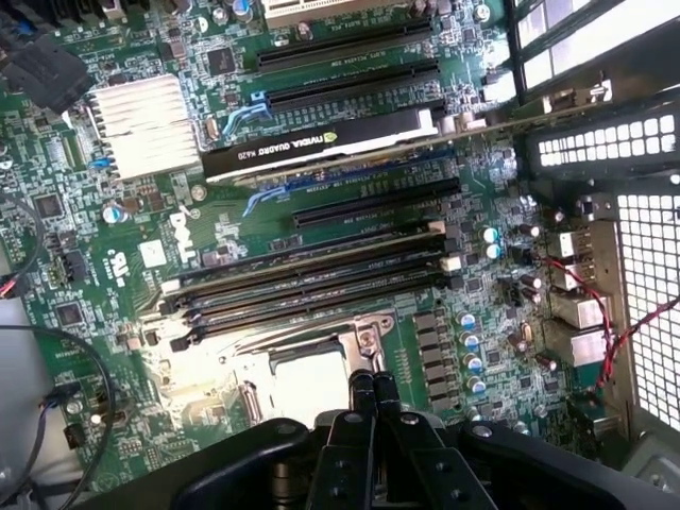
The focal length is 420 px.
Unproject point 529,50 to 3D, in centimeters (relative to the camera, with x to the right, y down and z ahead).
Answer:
(9.5, -10.5, 20.7)

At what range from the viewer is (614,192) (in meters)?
0.199

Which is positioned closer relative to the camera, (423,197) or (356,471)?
(356,471)

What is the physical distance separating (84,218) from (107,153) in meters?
0.037

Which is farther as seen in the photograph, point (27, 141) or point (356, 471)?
point (27, 141)

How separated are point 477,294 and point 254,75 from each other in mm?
171

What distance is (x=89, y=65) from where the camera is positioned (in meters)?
0.209

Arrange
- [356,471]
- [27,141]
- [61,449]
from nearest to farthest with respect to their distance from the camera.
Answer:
[356,471] → [27,141] → [61,449]

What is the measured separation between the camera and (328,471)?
78 mm

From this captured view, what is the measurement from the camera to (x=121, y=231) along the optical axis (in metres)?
0.223

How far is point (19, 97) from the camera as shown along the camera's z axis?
0.688 feet

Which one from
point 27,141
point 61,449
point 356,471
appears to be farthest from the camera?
point 61,449

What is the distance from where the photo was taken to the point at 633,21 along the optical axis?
5.72 inches

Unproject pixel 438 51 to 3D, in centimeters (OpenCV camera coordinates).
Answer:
(5.2, -11.0, 21.9)

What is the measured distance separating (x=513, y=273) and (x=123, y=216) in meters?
0.217

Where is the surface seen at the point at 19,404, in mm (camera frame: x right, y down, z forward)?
(-193, 87, 249)

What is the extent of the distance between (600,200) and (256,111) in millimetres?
177

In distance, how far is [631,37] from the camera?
145 millimetres

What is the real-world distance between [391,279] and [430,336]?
39 millimetres

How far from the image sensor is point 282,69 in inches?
8.42

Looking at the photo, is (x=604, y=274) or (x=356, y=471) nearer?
(x=356, y=471)

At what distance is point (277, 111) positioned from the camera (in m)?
0.211

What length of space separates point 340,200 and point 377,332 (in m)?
0.076
